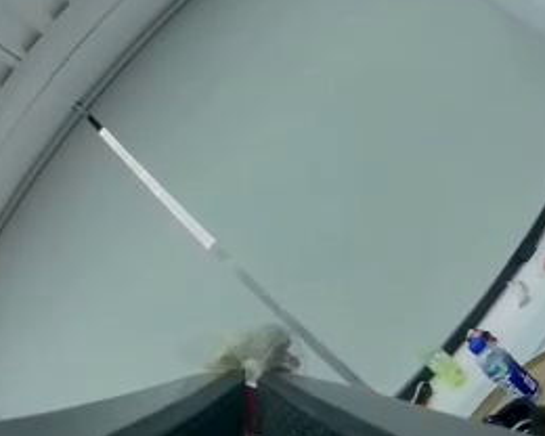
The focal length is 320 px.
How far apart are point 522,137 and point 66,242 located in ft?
7.226

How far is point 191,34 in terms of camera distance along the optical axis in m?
1.539

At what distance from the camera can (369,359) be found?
43.82 inches

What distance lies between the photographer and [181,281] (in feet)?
4.270

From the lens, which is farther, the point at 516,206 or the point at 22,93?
the point at 22,93

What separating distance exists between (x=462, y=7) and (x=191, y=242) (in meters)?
1.726

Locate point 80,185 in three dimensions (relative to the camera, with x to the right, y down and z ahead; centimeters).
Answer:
(-100.3, -17.2, 149.8)

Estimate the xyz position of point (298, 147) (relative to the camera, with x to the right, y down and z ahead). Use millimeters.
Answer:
(111, -294, 1309)

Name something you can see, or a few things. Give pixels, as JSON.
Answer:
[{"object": "small pale paper tea bag", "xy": [254, 359]}]

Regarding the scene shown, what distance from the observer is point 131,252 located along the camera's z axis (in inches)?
53.99

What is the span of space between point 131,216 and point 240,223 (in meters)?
0.539

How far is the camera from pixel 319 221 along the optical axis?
1238 millimetres

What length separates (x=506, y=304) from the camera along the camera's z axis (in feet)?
3.479

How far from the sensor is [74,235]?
1.454 meters

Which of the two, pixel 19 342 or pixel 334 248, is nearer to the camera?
pixel 334 248

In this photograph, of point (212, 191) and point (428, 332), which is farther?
point (212, 191)

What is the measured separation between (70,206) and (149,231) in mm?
537

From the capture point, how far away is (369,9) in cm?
137.4
